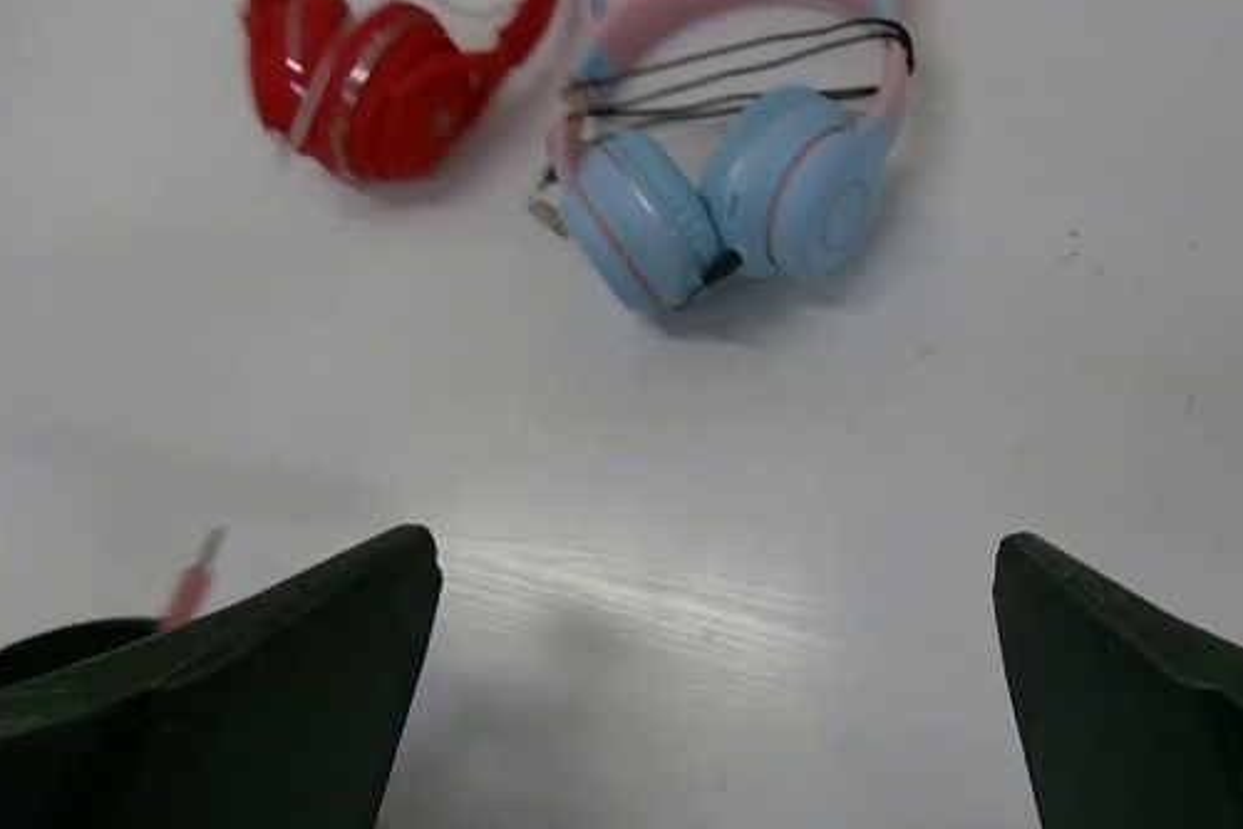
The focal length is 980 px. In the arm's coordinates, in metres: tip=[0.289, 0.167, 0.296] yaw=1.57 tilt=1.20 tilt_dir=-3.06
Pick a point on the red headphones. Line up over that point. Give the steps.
Red headphones: at (375, 93)
Where the gripper would land: (871, 678)
Gap right in the picture ≈ -0.218 m
Gap up in the picture ≈ 0.266 m
Picture right, in the arm's axes = (cos(yaw), sin(yaw)) = (cos(1.57), sin(1.57)) = (0.001, 1.000)
Picture up, in the arm's axes = (-sin(yaw), cos(yaw)) = (-1.000, 0.001)
Move = gap right × picture right + gap up × picture up = -0.218 × (0.001, 1.000) + 0.266 × (-1.000, 0.001) = (-0.266, -0.218) m
Target = tip + move = (0.289, 0.167) + (-0.266, -0.218) = (0.023, -0.051) m
Distance to move = √((-0.266)² + (-0.218)²) = 0.344 m
Lined up already (within 0.02 m)? 0.344 ≥ 0.02, so no
